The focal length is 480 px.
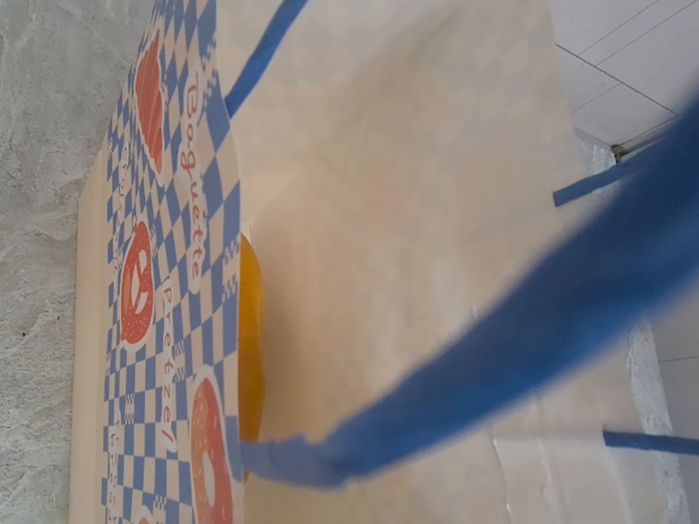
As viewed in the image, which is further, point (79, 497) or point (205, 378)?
point (79, 497)

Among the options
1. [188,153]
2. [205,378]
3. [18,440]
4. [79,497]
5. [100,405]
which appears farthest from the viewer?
[18,440]

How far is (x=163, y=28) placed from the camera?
0.508 ft

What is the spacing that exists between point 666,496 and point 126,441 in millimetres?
780

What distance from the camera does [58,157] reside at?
0.332 metres

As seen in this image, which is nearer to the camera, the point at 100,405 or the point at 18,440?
the point at 100,405

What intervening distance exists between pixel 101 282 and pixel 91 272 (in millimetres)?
39

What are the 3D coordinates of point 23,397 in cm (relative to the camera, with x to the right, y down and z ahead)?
(-21.6, 8.5, 27.4)

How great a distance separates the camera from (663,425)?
0.766 meters

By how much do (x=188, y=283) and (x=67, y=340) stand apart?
238mm

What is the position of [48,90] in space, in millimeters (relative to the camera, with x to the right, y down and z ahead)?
(-238, -129, 341)

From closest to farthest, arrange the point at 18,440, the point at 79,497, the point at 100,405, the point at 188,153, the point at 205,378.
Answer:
the point at 205,378, the point at 188,153, the point at 100,405, the point at 79,497, the point at 18,440

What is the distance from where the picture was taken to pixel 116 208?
0.204m

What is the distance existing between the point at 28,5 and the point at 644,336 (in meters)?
0.867

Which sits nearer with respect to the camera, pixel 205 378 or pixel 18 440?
pixel 205 378

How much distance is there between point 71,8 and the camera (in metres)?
0.373

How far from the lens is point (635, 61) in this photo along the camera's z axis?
0.759 m

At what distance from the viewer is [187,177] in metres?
0.133

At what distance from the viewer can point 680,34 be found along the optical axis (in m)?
0.725

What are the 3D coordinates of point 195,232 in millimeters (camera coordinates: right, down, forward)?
(-42, -7, 125)

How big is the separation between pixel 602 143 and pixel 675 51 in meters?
0.175

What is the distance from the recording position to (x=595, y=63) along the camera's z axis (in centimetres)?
75.7

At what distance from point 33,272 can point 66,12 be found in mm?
218
